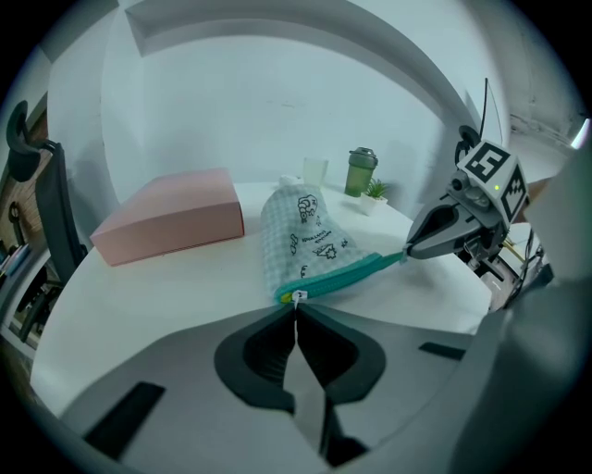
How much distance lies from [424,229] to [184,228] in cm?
33.6

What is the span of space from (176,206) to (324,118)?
23.90 inches

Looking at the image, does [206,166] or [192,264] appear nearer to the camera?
[192,264]

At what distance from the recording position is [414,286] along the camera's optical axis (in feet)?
0.511

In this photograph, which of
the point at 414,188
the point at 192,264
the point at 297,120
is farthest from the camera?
the point at 414,188

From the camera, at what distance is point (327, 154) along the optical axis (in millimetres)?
560

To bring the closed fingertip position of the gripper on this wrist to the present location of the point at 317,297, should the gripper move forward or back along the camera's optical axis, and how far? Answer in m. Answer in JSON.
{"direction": "forward", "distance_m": 0.034}

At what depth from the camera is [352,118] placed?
487 millimetres

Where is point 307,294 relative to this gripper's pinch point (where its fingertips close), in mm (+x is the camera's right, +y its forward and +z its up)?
(3, 21, -5)

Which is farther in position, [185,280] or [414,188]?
[414,188]

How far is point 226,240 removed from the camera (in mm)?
202

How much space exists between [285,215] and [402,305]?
0.181m

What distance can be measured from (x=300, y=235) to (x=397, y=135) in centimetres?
87.6

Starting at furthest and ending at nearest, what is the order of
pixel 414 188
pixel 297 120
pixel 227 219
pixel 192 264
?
pixel 414 188, pixel 297 120, pixel 227 219, pixel 192 264

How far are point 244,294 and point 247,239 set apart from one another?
9.7 cm

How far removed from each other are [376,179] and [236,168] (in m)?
0.732

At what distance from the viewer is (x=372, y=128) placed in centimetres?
52.8

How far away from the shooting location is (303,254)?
163 mm

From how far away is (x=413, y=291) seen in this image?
0.490ft

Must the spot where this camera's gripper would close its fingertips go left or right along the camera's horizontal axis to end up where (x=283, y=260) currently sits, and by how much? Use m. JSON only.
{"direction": "left", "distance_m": 0.022}

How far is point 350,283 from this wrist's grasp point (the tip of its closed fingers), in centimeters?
5.8

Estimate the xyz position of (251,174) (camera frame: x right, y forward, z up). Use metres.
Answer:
(-0.184, 0.529, 0.248)

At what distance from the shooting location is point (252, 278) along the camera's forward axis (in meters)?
0.152

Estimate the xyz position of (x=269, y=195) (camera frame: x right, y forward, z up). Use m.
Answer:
(-0.074, 0.374, 0.109)

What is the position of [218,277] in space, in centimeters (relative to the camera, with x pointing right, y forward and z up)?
(-9.0, 14.7, -4.9)

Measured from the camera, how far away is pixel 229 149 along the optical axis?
45.1 cm
